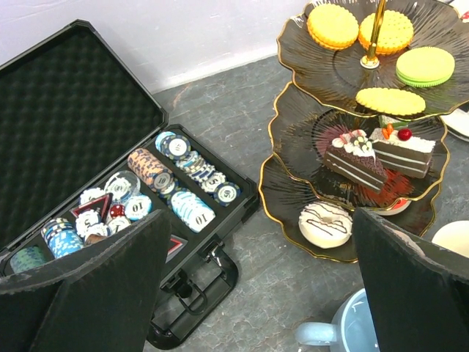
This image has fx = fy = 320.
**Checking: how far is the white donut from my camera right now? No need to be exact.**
42 cm.

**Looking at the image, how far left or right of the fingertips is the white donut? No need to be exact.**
Right by 8 cm.

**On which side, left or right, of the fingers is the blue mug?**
Right.

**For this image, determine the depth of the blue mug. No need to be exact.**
30 cm.

